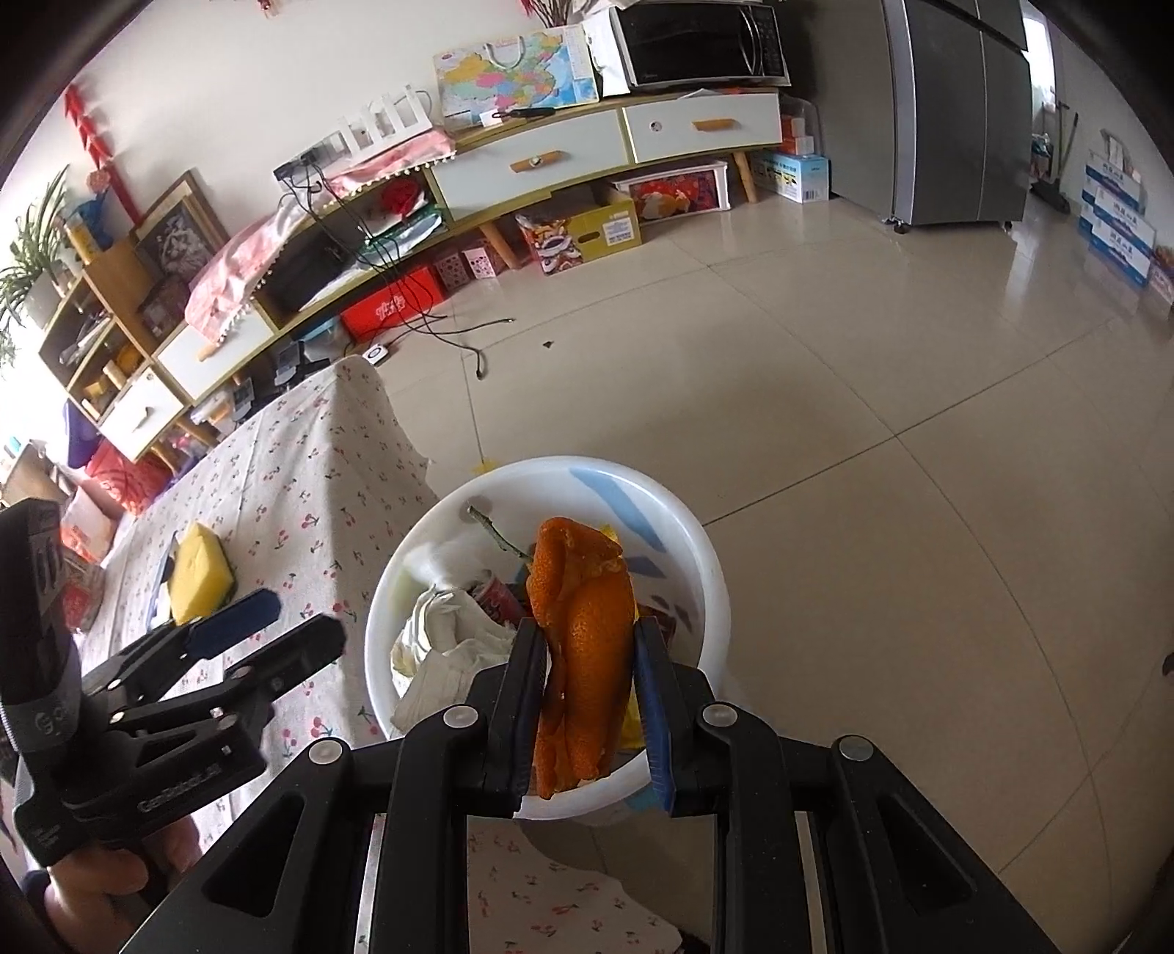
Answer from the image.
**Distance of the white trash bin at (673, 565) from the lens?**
25.2 cm or so.

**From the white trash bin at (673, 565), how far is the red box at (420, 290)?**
About 113.2 cm.

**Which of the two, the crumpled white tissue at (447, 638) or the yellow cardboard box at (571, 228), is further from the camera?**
the yellow cardboard box

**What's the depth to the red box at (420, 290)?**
I'd say 104.4 cm.

